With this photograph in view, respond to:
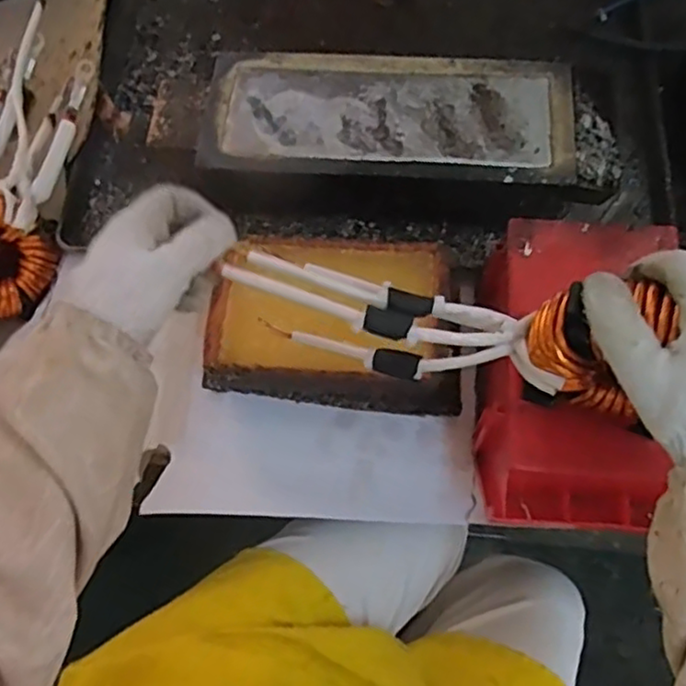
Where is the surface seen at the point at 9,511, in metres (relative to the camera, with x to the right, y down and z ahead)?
(-0.170, 0.086, 0.349)

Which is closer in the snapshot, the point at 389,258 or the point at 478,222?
the point at 389,258

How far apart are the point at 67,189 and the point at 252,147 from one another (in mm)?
216

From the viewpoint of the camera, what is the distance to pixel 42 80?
785mm

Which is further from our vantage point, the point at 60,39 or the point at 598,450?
the point at 60,39

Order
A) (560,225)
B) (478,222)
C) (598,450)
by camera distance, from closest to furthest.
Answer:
(598,450) < (560,225) < (478,222)

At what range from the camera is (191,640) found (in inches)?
20.36

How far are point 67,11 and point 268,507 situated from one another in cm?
63.6

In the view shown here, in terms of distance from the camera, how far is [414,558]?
584mm

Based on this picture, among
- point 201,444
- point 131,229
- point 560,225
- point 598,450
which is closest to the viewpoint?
point 131,229

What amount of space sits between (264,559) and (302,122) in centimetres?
39.4

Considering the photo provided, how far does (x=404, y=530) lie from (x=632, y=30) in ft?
1.94

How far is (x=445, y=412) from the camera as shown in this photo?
0.59 meters

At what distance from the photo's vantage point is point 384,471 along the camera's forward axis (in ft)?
1.92

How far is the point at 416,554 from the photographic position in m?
0.58

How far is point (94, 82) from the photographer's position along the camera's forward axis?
0.69m

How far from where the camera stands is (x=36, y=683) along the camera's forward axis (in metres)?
0.35

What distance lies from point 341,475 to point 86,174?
0.42 m

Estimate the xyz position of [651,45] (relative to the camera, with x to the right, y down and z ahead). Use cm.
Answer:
(33.2, -32.0, 73.5)

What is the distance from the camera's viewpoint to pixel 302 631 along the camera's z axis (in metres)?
0.53

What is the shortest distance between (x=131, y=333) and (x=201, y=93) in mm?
371

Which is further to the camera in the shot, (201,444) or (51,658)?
(201,444)

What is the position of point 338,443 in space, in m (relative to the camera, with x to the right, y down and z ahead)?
(-0.004, 0.087, 0.592)
